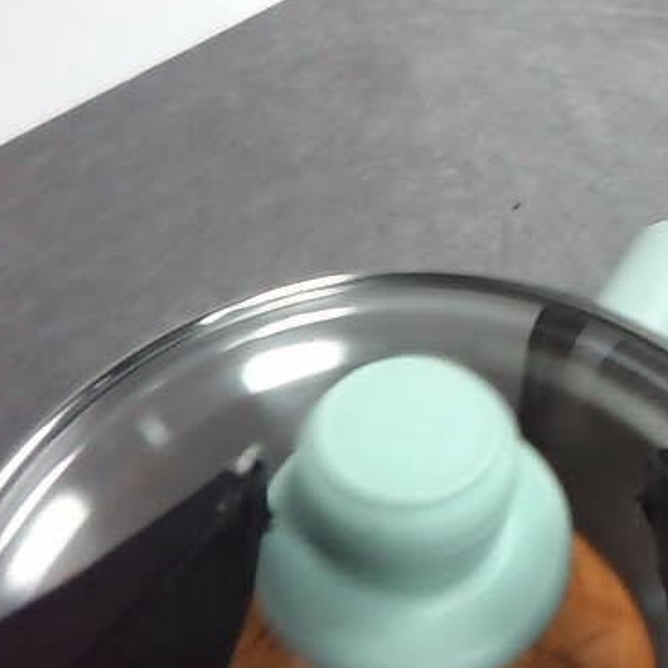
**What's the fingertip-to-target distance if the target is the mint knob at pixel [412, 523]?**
1.9 cm away.

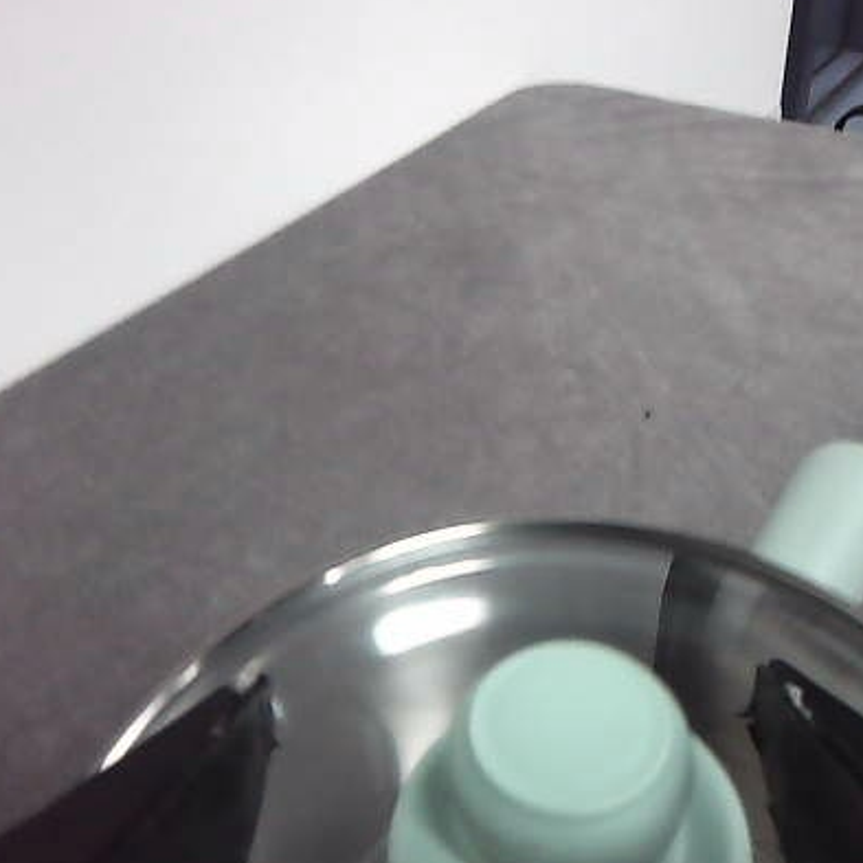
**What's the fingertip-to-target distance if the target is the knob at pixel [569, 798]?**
1.3 cm away.

